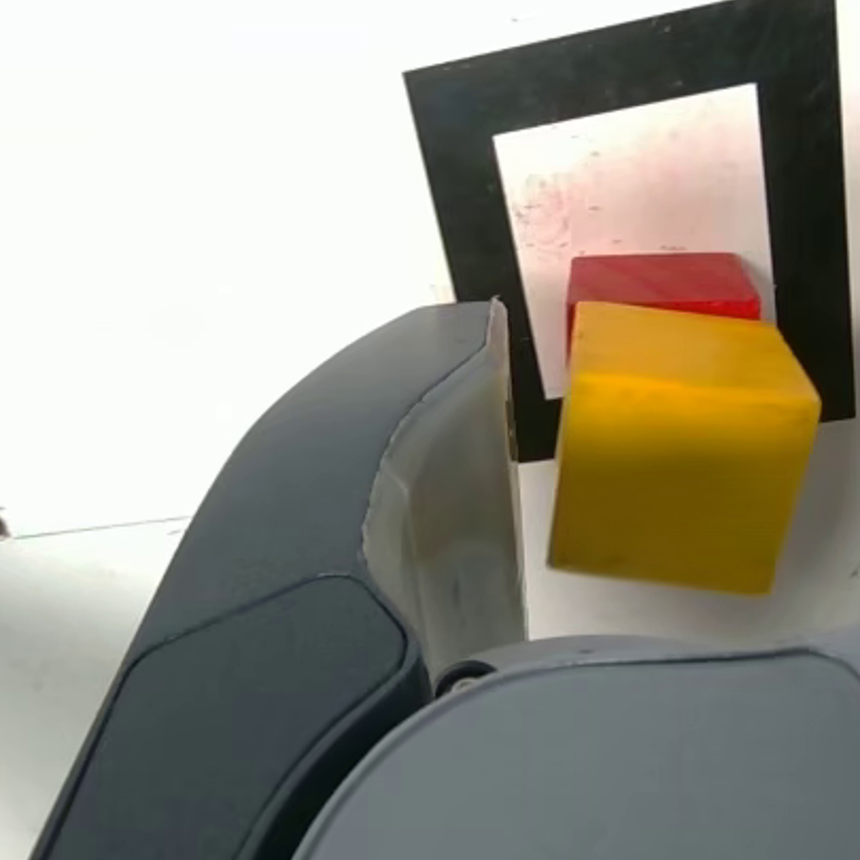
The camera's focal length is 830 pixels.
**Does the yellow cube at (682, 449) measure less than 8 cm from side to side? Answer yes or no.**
Yes.

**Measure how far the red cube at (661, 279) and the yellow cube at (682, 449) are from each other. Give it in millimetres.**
Roughly 61 mm in a straight line.

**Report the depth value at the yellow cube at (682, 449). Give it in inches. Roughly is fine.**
Somewhere near 5 in.

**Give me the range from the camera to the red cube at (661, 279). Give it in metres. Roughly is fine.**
About 0.19 m.

